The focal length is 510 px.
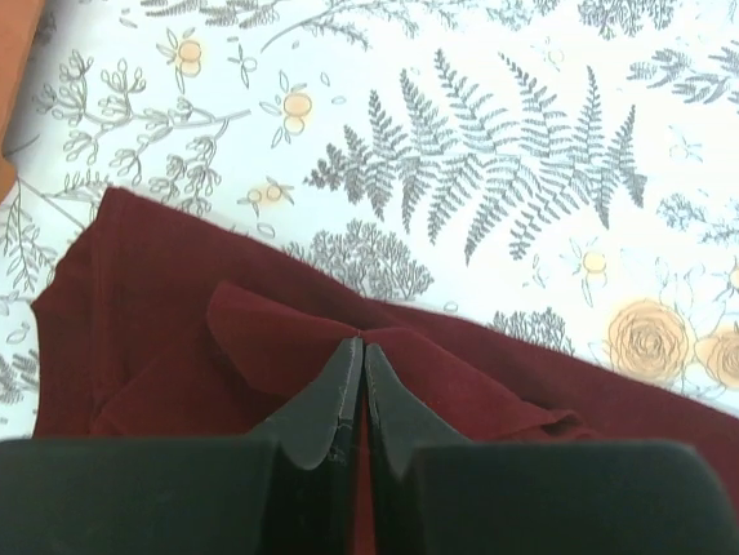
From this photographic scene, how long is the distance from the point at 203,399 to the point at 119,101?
0.475 feet

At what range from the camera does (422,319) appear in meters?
0.220

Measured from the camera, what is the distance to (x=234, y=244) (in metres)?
0.216

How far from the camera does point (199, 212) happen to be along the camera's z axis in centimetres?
23.1

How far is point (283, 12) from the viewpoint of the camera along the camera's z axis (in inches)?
9.54

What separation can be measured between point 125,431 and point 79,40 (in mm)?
183

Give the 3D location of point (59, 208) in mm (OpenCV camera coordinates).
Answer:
(-143, -32, 231)

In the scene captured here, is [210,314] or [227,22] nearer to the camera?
[210,314]

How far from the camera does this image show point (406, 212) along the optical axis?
232 millimetres

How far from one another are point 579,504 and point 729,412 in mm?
248

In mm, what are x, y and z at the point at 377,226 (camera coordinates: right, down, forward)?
(3, -23, 231)

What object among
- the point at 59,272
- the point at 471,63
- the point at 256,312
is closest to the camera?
the point at 256,312

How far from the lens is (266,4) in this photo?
0.243 m

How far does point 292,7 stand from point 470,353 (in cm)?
18.2

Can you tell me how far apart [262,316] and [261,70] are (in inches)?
4.74

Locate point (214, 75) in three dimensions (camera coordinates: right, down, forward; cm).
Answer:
(-7.3, -9.5, 23.9)

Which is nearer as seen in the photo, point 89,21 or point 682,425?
point 682,425

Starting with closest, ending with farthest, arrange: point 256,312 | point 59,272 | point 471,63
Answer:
point 256,312
point 59,272
point 471,63

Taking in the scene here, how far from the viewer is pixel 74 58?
0.239 meters

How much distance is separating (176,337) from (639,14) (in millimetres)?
261

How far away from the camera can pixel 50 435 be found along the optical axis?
213mm

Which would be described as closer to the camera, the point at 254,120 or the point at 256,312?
the point at 256,312

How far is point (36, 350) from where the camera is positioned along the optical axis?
223mm
